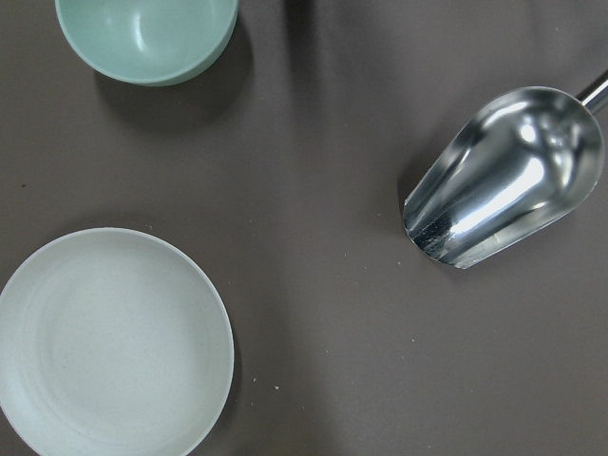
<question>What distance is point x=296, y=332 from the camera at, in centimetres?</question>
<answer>about 36.1 cm</answer>
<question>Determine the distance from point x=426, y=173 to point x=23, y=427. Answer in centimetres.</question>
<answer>about 37.7 cm</answer>
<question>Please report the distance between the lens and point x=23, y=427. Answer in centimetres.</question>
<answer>about 34.9 cm</answer>
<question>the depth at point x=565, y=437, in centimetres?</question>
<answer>about 34.7 cm</answer>
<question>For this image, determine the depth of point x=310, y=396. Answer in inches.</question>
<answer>about 14.2 in</answer>
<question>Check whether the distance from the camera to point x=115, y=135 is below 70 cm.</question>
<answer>yes</answer>
